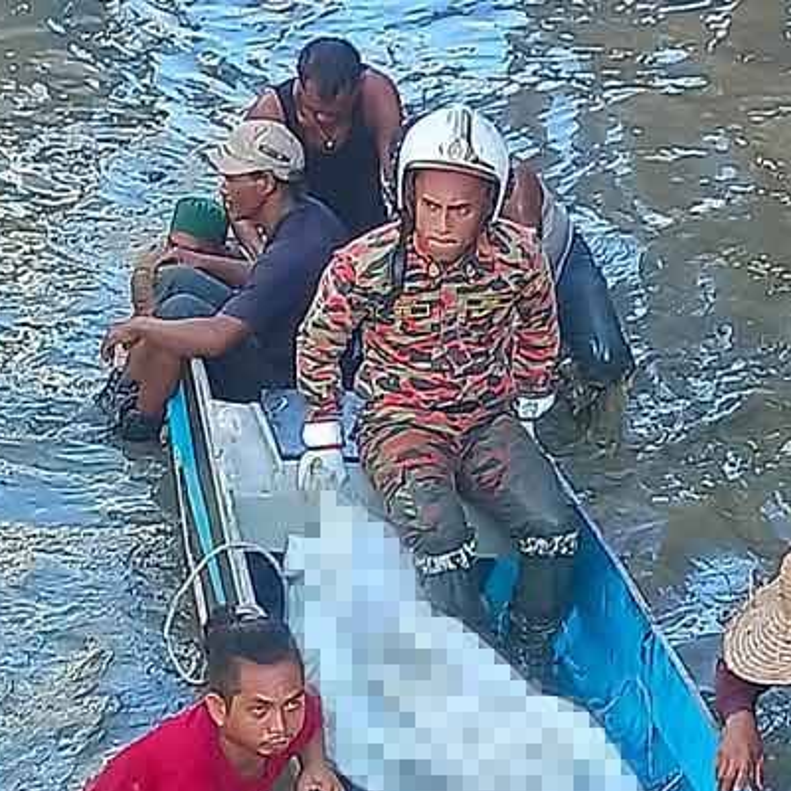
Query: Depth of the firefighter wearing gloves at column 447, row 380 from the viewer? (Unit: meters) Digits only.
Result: 4.685
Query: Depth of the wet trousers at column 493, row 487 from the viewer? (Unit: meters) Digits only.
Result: 4.695
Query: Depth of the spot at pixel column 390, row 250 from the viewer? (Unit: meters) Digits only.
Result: 4.664
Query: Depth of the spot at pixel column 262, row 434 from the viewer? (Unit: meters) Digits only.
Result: 4.682
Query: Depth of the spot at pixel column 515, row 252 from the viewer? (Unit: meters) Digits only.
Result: 4.669
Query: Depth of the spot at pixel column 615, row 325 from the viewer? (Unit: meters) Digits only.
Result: 4.710
